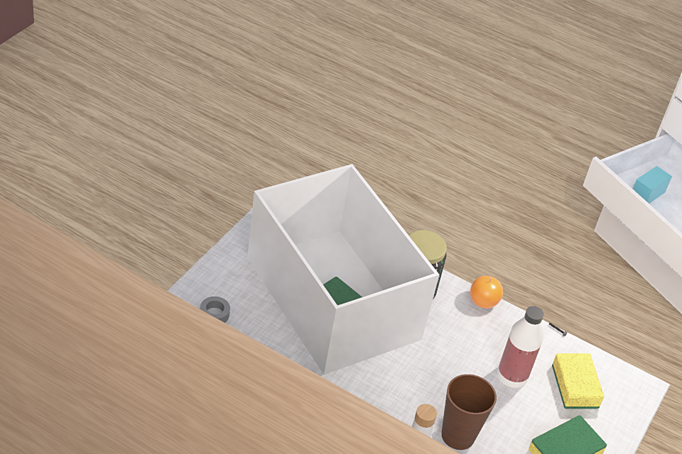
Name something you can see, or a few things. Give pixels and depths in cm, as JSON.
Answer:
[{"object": "sponge", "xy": [577, 381], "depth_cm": 206.2}, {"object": "cup", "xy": [469, 399], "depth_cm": 196.8}]

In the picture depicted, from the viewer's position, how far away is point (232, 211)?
10.629 ft

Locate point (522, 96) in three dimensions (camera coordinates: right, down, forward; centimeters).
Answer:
(57.4, -41.4, 378.0)

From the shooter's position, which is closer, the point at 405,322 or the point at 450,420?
the point at 450,420

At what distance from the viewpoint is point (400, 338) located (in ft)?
6.851

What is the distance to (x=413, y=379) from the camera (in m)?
2.062

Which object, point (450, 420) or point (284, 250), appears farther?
point (284, 250)

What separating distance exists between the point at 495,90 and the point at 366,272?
1697 millimetres

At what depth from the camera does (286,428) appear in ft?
4.570

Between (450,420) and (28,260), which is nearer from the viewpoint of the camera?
(28,260)

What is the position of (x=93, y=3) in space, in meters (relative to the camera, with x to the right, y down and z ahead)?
(-0.796, -0.718, 3.843)

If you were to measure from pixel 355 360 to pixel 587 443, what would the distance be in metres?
0.412

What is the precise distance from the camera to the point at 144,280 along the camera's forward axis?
1405 mm

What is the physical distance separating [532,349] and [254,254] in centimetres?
53.3

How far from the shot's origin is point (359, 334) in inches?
79.31

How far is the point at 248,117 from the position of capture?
3.533 meters

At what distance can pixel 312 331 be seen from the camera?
2.037m

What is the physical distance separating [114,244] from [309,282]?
1.224m
